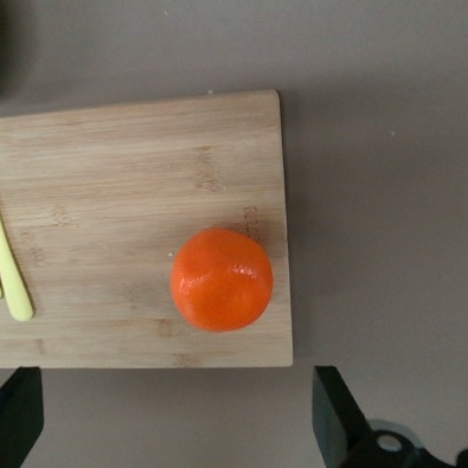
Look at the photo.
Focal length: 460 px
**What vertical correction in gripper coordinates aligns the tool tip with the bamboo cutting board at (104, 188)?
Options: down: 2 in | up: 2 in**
up: 2 in

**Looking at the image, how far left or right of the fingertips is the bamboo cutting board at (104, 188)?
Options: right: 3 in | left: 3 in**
left: 3 in

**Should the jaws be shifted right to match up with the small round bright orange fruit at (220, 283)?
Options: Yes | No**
Yes

